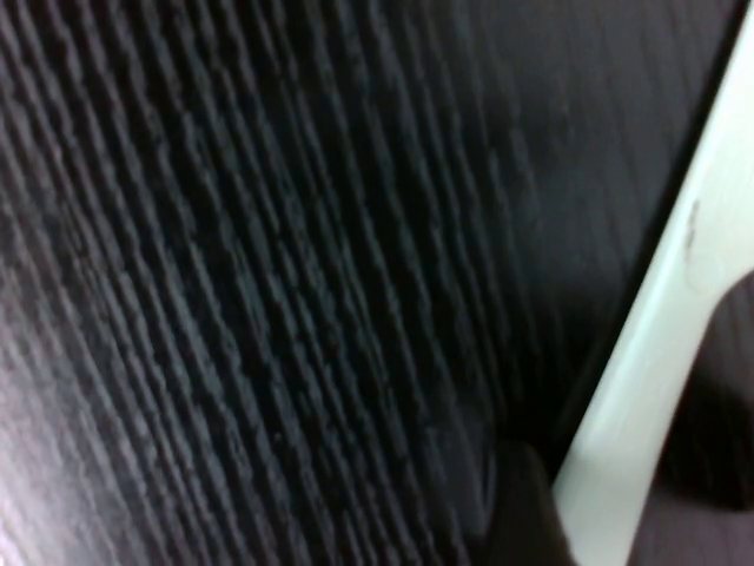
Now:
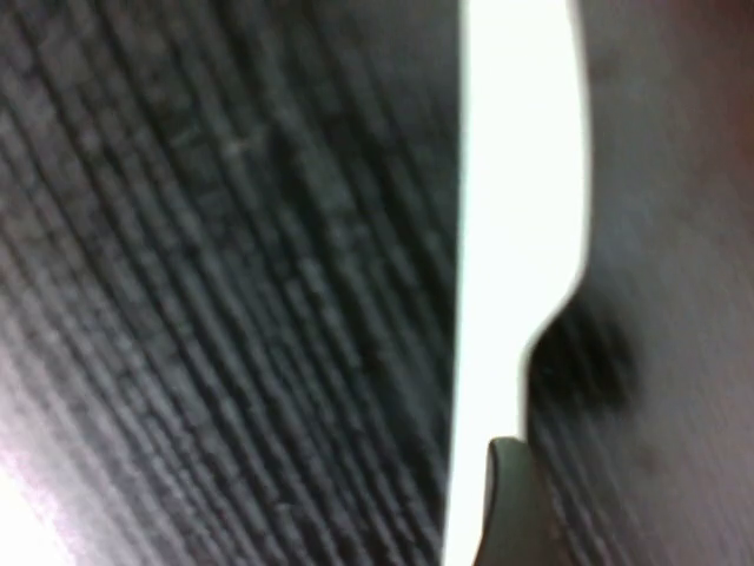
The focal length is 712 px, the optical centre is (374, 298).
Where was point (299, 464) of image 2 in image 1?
[457, 383]
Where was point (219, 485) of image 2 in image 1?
[360, 393]
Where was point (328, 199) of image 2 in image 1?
[555, 56]
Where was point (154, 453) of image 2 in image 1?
[294, 341]
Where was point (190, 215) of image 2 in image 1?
[392, 49]
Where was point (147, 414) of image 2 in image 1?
[295, 292]
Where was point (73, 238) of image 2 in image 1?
[251, 56]
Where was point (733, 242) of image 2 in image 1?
out of view
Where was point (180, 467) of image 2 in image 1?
[320, 364]
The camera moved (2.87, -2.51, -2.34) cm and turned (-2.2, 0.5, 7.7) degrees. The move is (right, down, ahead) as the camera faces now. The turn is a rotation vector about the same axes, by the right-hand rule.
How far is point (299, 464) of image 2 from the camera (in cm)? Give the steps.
Same point in image 1: (457, 383)
Lens distortion: small
With the camera's turn undone = (457, 383) rotated by (2.2, -0.5, -7.7) degrees = (459, 344)
Shift in x = 459 - 299 = 160 px
Pixels from centre = 459 - 374 = 85 px
Depth = (focal length × move right - pixels from centre × move ahead) / shift = (712 × 2.87 - 85 × (-2.34)) / 160 = (2043.44 - (-198.9)) / 160 = 2242.34 / 160 = 14.0 cm
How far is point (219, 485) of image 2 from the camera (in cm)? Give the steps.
Same point in image 1: (360, 393)
Lens distortion: small
With the camera's turn undone = (360, 393) rotated by (2.2, -0.5, -7.7) degrees = (365, 367)
Shift in x = 365 - 219 = 146 px
Pixels from centre = 365 - 374 = -9 px
Depth = (focal length × move right - pixels from centre × move ahead) / shift = (712 × 2.87 - (-9) × (-2.34)) / 146 = (2043.44 - 21.06) / 146 = 2022.38 / 146 = 13.9 cm
